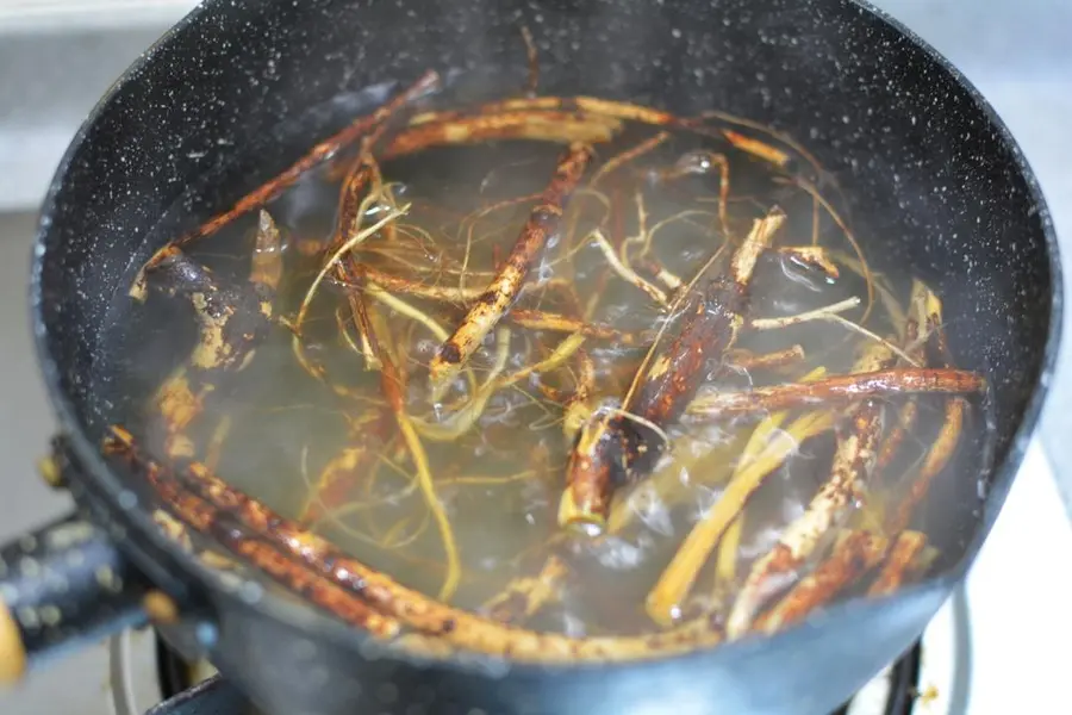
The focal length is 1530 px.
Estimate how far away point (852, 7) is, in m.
0.352
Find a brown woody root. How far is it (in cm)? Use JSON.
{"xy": [836, 392], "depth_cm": 32.6}
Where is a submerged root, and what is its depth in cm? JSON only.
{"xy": [510, 272], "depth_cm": 34.2}
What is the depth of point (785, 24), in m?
0.371
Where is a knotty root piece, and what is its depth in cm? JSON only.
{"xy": [367, 584], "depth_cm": 28.6}
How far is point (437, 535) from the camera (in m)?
0.311
